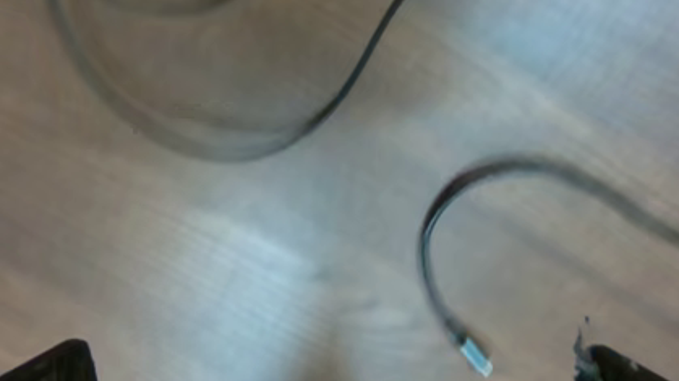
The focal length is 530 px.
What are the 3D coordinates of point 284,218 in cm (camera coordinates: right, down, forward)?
(-3.4, 1.7, 32.3)

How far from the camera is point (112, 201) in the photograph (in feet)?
1.09

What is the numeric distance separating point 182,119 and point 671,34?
0.26 metres

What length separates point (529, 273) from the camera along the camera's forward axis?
319 mm

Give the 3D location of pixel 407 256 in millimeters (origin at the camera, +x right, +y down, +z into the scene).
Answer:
(42, 41, 324)

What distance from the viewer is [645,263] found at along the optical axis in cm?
30.8

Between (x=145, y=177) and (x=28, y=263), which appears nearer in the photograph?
(x=145, y=177)

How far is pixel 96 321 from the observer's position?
375mm

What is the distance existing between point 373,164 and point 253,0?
11.0 centimetres

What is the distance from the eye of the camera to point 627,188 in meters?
0.29

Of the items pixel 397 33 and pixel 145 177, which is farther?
pixel 145 177

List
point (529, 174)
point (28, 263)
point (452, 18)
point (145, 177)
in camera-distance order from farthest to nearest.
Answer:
point (28, 263)
point (145, 177)
point (529, 174)
point (452, 18)

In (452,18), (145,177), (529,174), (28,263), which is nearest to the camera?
(452,18)

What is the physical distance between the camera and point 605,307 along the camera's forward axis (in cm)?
32.2

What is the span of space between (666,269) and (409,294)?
0.15 metres

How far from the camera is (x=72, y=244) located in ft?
1.15

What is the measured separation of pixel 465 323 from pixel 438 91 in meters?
0.15

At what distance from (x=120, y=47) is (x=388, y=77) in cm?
15.0

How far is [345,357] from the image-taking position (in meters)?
0.36

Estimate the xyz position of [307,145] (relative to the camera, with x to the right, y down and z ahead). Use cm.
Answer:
(-1.9, -2.6, 30.3)

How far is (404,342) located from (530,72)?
0.19 metres

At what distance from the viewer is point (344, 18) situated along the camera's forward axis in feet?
0.90

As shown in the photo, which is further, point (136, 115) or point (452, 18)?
point (136, 115)
